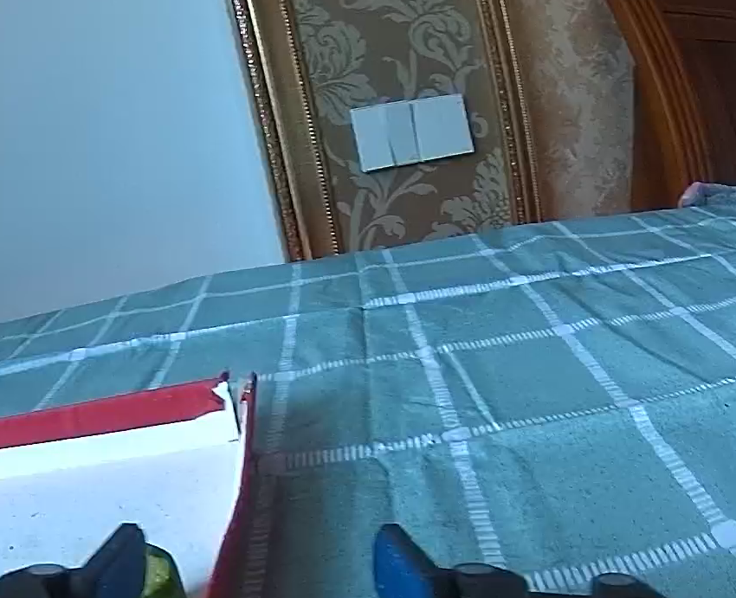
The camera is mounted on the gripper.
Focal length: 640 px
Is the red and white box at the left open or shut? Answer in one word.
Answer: Open
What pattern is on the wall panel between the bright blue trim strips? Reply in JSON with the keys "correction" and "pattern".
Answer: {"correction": "The trim strips are gold-coloured, not bright blue", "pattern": "floral"}
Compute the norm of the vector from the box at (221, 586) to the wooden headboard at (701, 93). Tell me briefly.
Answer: Best guess: 43.8 inches.
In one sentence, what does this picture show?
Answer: A gripper is above a bed with a checked teal cover, with a red and white box at the left and a decorated wall behind.
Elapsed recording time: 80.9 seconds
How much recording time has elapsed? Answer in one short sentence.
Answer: The elapsed recording time is 80.9 seconds.
